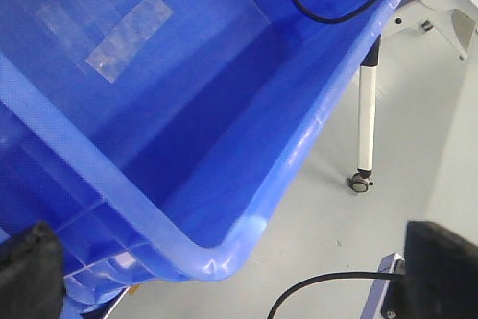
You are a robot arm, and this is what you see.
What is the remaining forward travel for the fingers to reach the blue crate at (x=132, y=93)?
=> 332 millimeters
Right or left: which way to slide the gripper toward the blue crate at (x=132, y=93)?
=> Left
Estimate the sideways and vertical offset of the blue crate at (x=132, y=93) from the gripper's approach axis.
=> Left by 86 millimeters, down by 34 millimeters
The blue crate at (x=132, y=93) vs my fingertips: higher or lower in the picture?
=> Higher
